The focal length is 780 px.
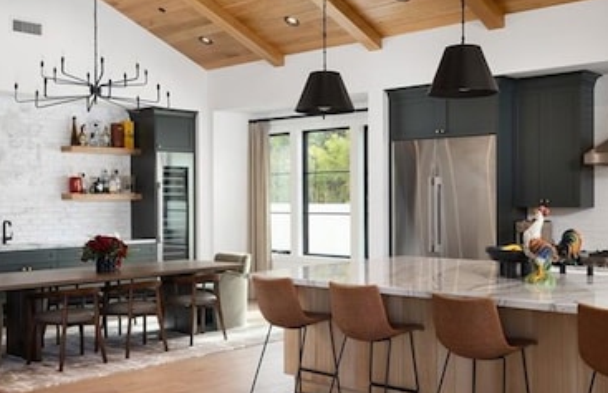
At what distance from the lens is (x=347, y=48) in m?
8.78

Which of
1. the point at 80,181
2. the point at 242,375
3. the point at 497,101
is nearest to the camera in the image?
the point at 242,375

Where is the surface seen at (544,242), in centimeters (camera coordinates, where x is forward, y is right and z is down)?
(469, 147, 29)

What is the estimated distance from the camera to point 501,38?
24.1 ft

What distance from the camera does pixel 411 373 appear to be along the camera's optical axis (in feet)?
16.1

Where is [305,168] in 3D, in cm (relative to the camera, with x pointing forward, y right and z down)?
(1084, 3, -39)

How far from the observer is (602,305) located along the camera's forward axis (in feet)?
12.3

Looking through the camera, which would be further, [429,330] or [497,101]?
[497,101]

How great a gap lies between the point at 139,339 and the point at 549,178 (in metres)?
4.39

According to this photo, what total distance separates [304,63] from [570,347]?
5904 mm

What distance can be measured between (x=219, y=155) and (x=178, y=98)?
96 centimetres

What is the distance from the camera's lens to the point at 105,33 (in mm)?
9563

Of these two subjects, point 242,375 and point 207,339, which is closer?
point 242,375

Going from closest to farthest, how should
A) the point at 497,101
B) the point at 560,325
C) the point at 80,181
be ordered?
the point at 560,325 → the point at 497,101 → the point at 80,181

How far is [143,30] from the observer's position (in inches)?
392

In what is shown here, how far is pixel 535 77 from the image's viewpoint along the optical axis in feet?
24.4

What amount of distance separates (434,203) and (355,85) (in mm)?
1708

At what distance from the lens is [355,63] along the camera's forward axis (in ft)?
28.6

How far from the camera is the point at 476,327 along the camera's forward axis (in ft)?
13.1

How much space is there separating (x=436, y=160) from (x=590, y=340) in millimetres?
4454

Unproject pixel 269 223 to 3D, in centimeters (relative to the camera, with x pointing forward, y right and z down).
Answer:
(1103, -48, 37)

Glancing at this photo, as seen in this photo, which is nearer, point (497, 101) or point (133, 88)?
point (497, 101)

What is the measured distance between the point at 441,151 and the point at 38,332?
4.17 m
